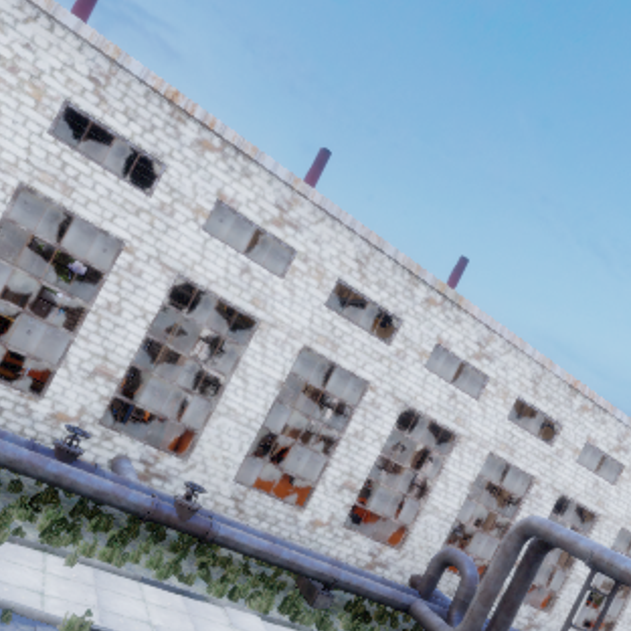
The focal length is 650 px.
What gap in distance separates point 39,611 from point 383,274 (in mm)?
15580

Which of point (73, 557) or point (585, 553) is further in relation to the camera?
point (585, 553)

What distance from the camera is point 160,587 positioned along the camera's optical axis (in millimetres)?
14046

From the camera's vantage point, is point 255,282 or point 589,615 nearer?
point 255,282

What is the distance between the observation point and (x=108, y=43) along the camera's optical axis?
64.6ft

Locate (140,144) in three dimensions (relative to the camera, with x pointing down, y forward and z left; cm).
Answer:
(-457, 2023, 476)

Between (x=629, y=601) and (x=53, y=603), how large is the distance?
27651 millimetres

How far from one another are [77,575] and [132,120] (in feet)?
41.7

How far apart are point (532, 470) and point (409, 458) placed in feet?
62.2

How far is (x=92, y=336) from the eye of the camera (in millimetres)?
19856

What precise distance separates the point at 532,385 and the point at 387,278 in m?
7.86

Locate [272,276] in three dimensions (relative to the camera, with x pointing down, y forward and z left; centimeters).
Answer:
(-109, 2162, 127)

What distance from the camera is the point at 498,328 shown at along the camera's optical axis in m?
24.4

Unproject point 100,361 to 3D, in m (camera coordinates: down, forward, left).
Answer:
(1.51, 19.93, 6.17)

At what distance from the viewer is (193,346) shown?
2466 inches

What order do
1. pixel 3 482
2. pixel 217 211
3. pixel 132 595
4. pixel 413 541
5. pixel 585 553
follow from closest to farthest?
pixel 132 595 → pixel 585 553 → pixel 3 482 → pixel 413 541 → pixel 217 211

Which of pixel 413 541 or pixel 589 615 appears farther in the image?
pixel 589 615

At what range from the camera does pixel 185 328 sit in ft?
128

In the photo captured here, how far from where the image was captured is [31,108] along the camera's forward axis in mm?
19314

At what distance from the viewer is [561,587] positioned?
1054 inches

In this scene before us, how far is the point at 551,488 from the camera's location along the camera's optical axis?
26066mm

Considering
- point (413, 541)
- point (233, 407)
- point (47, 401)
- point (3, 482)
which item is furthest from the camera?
point (413, 541)

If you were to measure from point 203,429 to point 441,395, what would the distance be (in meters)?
8.87
